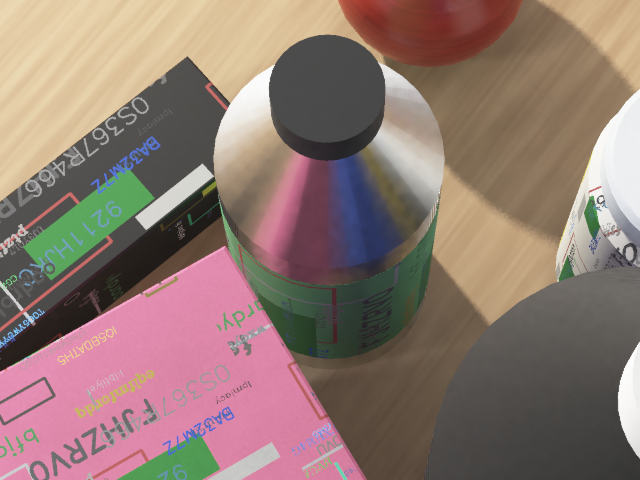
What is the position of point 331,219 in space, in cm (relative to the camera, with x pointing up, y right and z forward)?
(0.6, 0.3, 49.0)

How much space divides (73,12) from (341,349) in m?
0.166

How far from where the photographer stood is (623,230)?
0.518 m

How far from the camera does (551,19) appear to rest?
65.0 centimetres

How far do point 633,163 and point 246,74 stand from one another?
0.180 meters

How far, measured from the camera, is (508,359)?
355 millimetres

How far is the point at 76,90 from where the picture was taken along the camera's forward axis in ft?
2.114

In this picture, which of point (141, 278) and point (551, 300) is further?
point (141, 278)

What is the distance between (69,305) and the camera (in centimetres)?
58.9

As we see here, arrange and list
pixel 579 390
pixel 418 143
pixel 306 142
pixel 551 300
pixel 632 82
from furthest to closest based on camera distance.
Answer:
pixel 632 82
pixel 418 143
pixel 306 142
pixel 551 300
pixel 579 390

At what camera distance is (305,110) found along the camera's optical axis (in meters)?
0.462

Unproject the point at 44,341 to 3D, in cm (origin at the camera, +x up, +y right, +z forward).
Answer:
(-3.4, -9.1, 60.0)

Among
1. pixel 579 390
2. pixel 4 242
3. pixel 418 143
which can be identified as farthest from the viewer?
pixel 4 242

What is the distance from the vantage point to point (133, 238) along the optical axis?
1.929 feet

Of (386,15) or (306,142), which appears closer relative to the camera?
(306,142)

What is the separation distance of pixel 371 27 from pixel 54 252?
13.0 cm

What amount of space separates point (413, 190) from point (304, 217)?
0.032 meters

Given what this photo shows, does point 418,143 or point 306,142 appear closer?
point 306,142

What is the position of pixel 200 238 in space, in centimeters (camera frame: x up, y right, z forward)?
(0.1, -4.1, 62.6)

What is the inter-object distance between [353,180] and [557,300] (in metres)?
0.127

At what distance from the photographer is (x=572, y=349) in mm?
336

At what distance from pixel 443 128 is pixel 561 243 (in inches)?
2.58

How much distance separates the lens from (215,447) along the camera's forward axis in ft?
1.428
